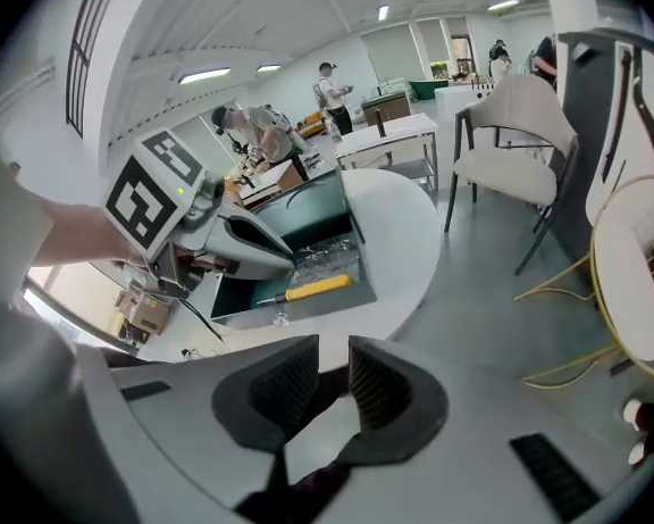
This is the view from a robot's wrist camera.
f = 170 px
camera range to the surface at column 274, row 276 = 0.194 metres
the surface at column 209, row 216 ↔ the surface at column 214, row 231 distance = 0.016 metres
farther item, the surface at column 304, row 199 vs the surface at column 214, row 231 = The surface at column 304, row 199
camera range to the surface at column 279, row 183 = 1.382 metres
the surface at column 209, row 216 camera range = 0.139 metres
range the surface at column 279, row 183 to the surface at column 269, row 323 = 1.410 metres
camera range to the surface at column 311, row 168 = 3.197 metres
